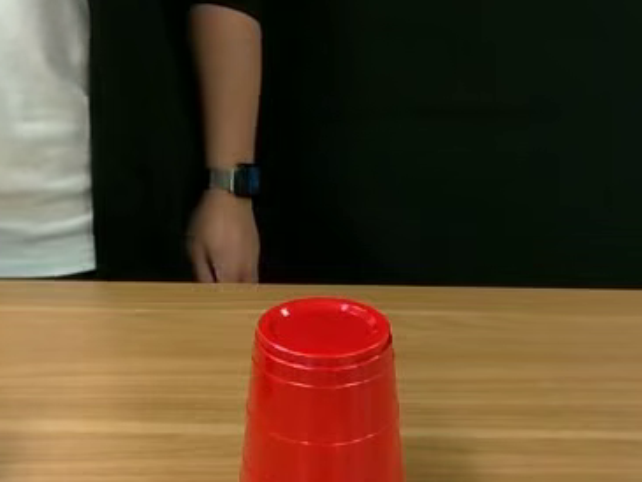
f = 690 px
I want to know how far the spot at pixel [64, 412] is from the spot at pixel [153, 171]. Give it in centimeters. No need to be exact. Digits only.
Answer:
27
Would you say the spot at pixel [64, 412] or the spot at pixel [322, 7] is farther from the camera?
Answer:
spot at pixel [322, 7]
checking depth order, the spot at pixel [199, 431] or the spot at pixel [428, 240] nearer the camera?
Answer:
spot at pixel [199, 431]
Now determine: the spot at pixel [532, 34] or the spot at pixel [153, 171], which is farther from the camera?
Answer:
spot at pixel [532, 34]
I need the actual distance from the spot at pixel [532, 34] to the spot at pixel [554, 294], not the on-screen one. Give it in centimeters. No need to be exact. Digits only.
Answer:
35
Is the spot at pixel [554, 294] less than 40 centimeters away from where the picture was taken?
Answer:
Nope
